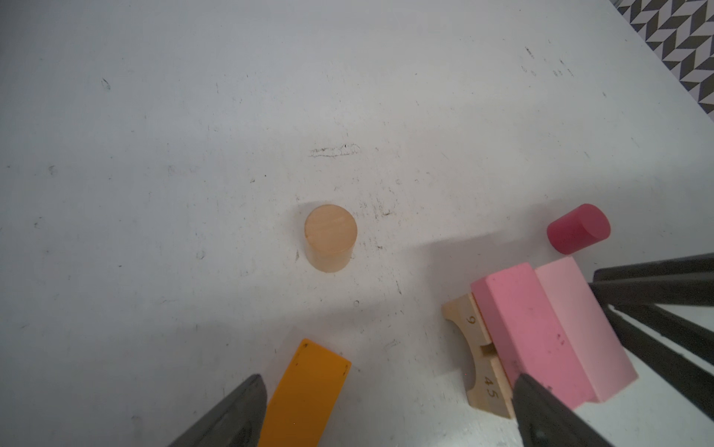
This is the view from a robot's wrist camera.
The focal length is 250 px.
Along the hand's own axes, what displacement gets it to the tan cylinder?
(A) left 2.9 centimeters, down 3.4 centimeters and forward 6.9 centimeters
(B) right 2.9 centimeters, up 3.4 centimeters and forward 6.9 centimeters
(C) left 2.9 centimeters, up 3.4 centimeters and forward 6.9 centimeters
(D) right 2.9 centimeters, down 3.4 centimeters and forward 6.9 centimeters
(C) left 2.9 centimeters, up 3.4 centimeters and forward 6.9 centimeters
